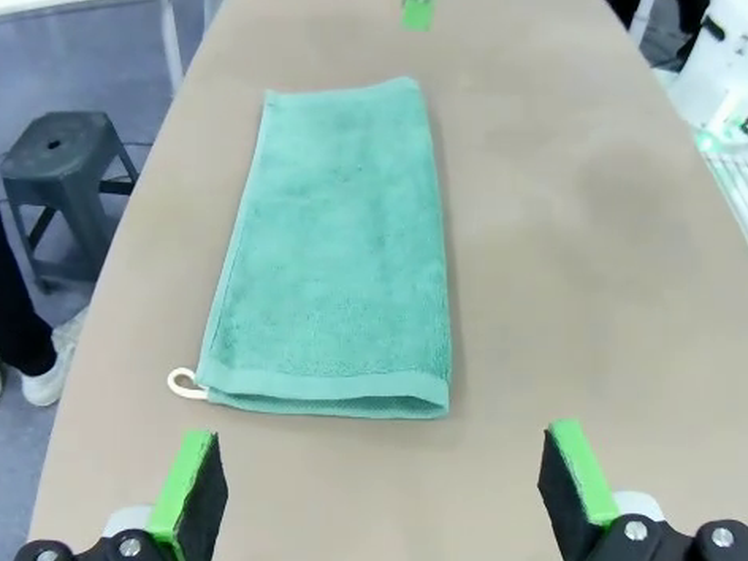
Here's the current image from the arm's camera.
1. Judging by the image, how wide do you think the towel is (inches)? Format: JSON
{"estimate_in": 6.8}
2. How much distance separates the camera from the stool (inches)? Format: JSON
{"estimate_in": 47.3}
